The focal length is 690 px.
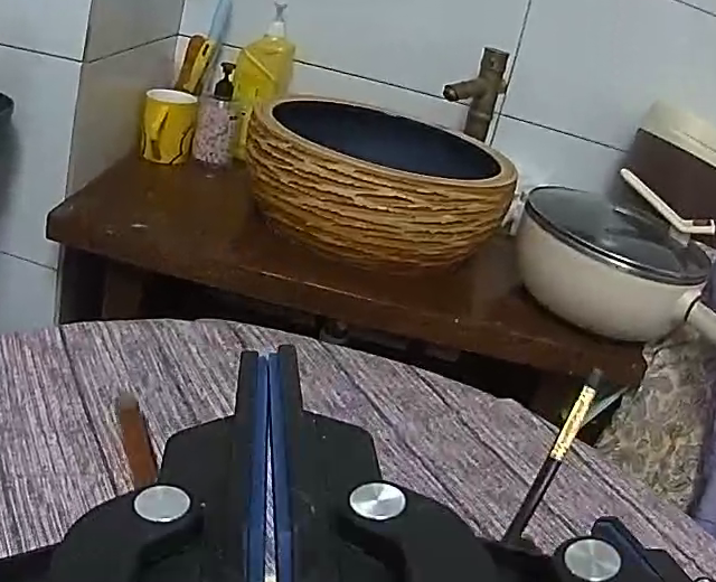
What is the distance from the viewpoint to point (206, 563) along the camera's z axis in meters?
0.08

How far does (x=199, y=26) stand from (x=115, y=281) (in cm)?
52.4

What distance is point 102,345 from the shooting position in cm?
57.4

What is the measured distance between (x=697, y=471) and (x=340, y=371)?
0.54 m

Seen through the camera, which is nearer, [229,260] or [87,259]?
[229,260]

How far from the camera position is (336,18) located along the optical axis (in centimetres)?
110.3

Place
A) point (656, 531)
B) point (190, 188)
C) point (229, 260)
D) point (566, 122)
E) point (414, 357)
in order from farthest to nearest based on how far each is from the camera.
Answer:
point (566, 122), point (190, 188), point (414, 357), point (229, 260), point (656, 531)

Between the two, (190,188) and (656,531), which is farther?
(190,188)

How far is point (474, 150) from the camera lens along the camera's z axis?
1024 mm

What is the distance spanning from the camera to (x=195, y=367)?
589 millimetres

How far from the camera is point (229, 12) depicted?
1101 mm

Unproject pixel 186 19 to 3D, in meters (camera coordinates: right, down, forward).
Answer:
(-0.296, -0.472, 1.105)

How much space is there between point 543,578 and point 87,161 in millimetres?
916

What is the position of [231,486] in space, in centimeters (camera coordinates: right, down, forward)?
(-1.7, 2.7, 9.0)

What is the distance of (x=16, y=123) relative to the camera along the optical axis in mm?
802

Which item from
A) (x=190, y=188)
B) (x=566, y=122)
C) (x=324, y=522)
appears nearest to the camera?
(x=324, y=522)

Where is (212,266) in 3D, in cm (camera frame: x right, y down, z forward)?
(-17.2, -2.7, 80.2)

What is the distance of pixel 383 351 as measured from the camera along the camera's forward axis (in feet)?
2.80

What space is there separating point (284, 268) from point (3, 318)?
0.46 meters

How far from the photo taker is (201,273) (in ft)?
2.64

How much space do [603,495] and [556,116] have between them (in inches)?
30.55

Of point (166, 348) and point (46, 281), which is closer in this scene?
point (166, 348)

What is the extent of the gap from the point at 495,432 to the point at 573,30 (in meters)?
0.79
